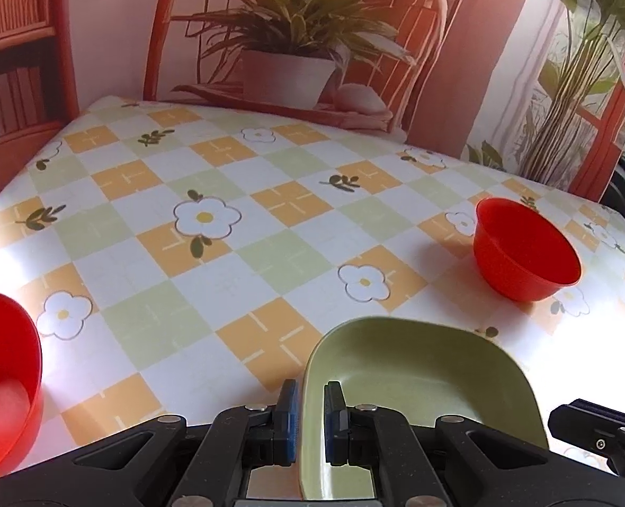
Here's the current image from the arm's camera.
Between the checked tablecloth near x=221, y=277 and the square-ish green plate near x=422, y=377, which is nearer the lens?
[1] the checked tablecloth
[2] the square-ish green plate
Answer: 2
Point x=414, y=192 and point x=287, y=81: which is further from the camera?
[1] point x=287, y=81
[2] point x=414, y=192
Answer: 1
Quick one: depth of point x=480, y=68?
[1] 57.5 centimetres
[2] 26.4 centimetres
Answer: 1
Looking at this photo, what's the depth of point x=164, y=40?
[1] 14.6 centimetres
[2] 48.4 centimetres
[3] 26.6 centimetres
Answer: 2
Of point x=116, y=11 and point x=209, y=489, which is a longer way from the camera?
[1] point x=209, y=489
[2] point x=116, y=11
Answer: 2
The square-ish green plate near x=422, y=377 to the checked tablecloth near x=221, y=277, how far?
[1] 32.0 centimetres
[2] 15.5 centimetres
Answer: 2
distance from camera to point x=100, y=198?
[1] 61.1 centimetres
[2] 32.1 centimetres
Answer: 2
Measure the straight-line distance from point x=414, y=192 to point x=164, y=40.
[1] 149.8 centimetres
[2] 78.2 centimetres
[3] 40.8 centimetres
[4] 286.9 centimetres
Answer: 3
